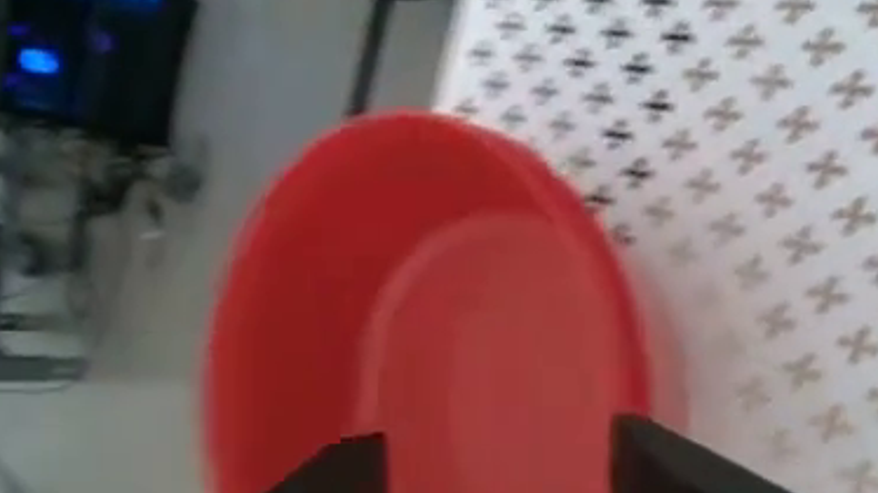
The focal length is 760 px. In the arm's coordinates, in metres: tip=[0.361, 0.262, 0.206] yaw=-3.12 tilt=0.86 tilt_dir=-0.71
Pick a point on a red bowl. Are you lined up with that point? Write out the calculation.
Red bowl: pixel (428, 360)
Spot straight below the gripper: (696, 445)
Error right in the image: about -0.060 m
Error up in the image: about 0.022 m
Image right, in the arm's axes = (cos(yaw), sin(yaw)) = (cos(-3.12), sin(-3.12)) = (-1.000, -0.022)
Image up, in the arm's axes = (-sin(yaw), cos(yaw)) = (0.022, -1.000)
Move = error right * image right + error up * image up = -0.060 * (-1.000, -0.022) + 0.022 * (0.022, -1.000) = (0.060, -0.021) m
Goal = tip + move = (0.361, 0.262) + (0.060, -0.021) = (0.421, 0.241) m
Length of the move = sqrt(0.060^2 + (-0.021)^2) = 0.064 m
Lined up (within 0.02 m)? 0.064 >= 0.02, so no
